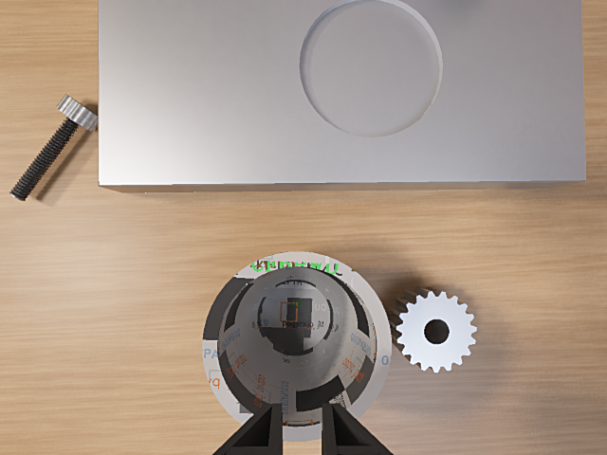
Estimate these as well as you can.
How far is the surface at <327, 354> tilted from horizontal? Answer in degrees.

74 degrees

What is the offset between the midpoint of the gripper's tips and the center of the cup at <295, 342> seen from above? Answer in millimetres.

10 mm

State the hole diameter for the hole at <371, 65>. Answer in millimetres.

48 mm

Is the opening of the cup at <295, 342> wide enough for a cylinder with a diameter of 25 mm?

Yes

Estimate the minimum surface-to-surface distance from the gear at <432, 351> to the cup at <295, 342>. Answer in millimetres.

12 mm

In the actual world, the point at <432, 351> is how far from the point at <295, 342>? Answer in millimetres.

49 mm

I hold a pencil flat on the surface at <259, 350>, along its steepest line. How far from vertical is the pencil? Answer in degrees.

16 degrees

